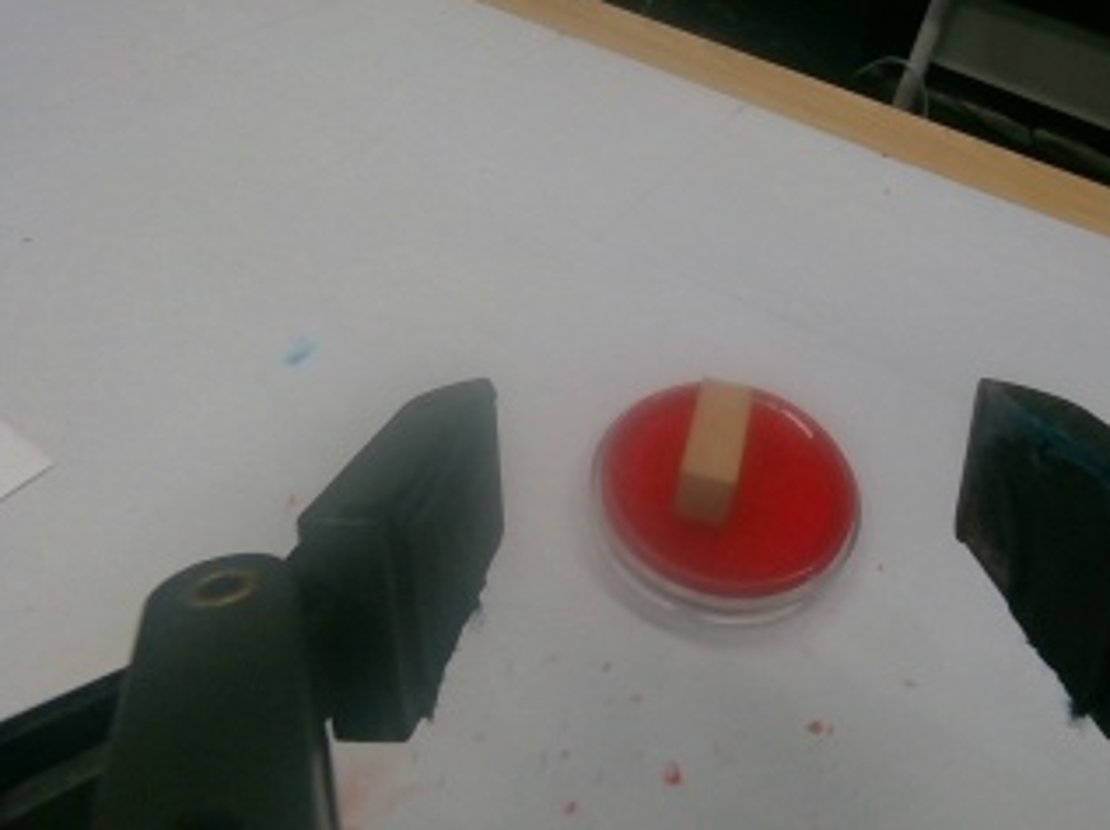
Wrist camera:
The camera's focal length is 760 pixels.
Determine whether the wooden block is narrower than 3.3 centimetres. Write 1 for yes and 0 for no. 1
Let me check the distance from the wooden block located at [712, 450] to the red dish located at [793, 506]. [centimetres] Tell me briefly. Straight line: 3.6 centimetres.
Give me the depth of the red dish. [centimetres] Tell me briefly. I'd say 22.2 centimetres.
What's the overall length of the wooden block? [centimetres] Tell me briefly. Approximately 3.9 centimetres.
